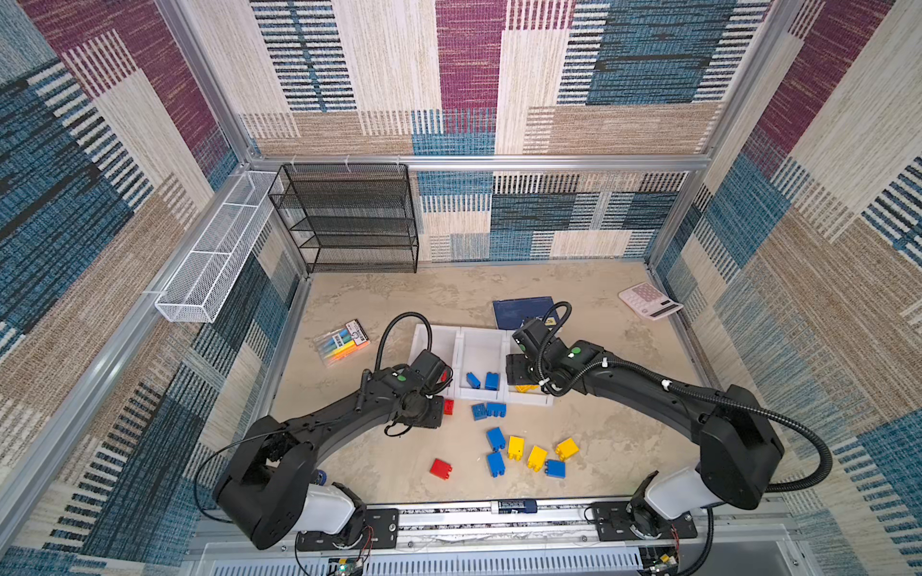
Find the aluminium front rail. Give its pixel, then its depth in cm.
(556, 530), 74.8 cm
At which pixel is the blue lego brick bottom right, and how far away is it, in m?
(557, 469), 0.817 m
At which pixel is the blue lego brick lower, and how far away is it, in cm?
(497, 467), 80.6 cm
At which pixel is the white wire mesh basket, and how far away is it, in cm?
(195, 289), 71.8 cm
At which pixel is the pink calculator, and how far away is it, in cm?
(654, 304), 108.8 cm
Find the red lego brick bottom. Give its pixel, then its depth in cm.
(442, 469), 81.8 cm
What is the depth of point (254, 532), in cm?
41.7
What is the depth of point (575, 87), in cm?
83.6
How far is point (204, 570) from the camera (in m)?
0.710
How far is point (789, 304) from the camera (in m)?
0.744
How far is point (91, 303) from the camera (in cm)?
55.5
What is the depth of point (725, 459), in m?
0.432
